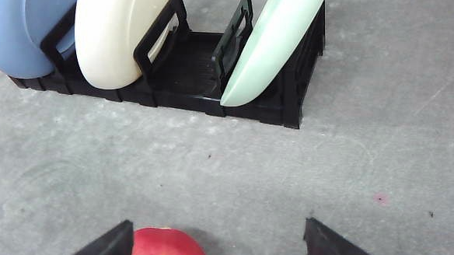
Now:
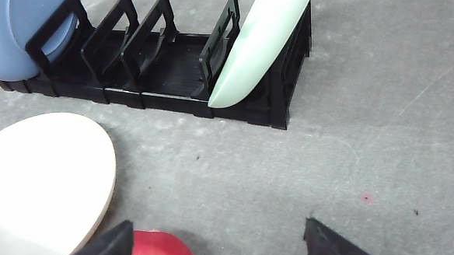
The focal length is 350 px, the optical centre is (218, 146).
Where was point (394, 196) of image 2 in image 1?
[408, 197]
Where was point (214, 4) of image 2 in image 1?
[226, 2]
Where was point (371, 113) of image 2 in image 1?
[385, 112]
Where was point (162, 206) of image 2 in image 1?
[174, 204]
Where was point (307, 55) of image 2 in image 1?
[320, 54]
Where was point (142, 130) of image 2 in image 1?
[154, 129]
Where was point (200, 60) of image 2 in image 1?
[213, 58]
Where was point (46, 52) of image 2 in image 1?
[60, 50]
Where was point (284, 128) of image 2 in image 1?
[297, 127]
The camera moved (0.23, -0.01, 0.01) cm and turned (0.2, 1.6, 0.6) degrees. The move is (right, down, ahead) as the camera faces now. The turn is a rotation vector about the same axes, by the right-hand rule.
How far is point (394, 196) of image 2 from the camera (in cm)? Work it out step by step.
Match in image 1: (408, 197)
Lens distortion: small
Corrected for the turn = (408, 197) rotated by (-0.2, -1.6, -0.6) degrees = (396, 196)
Disparity in x = 396 - 394 = 2 px, too small to triangulate
Depth ≈ 28.6 cm
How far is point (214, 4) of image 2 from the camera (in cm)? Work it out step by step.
Match in image 1: (226, 2)
Lens distortion: small
Corrected for the turn = (226, 2) rotated by (-0.2, -1.6, -0.6) degrees = (215, 3)
Disparity in x = 215 - 214 = 1 px, too small to triangulate
Depth ≈ 50.0 cm
